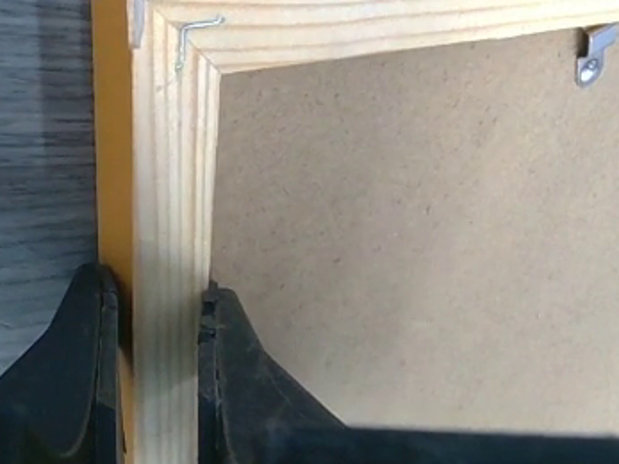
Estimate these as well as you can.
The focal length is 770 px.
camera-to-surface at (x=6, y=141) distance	12 centimeters
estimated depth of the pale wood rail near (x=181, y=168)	12 centimeters
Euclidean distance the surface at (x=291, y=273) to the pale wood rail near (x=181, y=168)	5 centimeters
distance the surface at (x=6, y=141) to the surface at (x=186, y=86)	3 centimeters
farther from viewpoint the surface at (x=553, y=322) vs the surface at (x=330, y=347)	the surface at (x=553, y=322)
